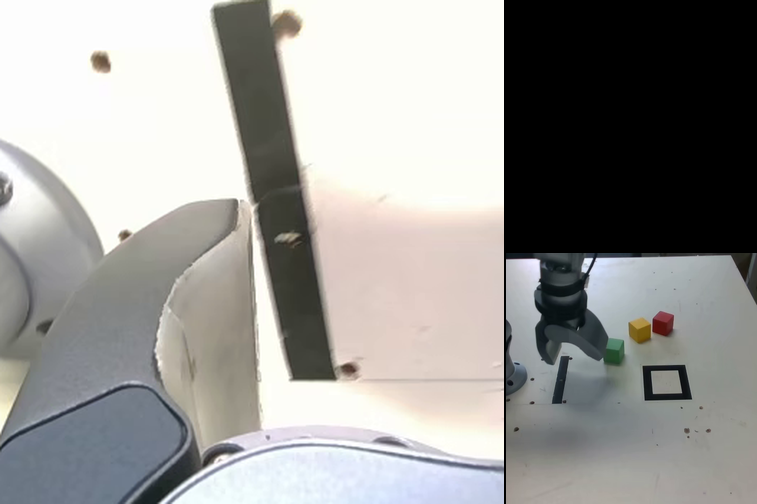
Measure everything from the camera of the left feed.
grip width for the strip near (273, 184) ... 0.7in
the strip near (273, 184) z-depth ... 7.7in
